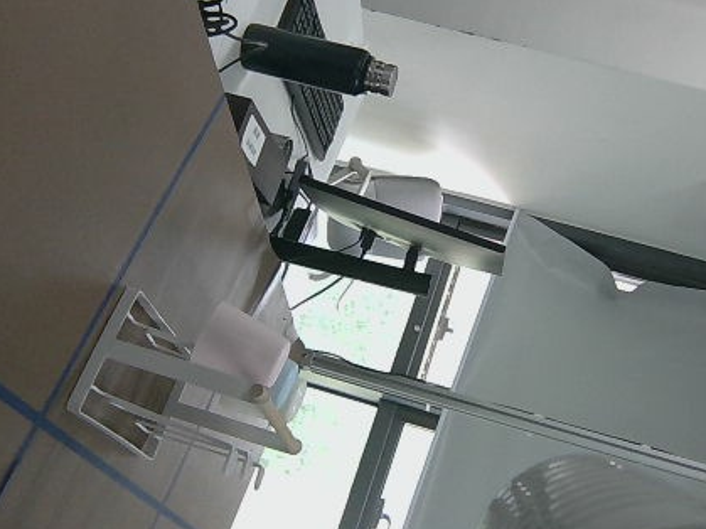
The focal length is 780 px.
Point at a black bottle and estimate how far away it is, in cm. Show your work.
Pixel: (309, 59)
Edges: (241, 44), (395, 81)
Size in pixels = √((395 − 241)² + (81 − 44)²) = 158 px
Physical size ≈ 23.0 cm
Depth = focal length × physical size ÷ size in pixels = 780 × 23.0 ÷ 158 = 113.5 cm
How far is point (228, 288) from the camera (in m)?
1.068
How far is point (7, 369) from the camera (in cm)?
62.8
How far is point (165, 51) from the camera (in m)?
0.733
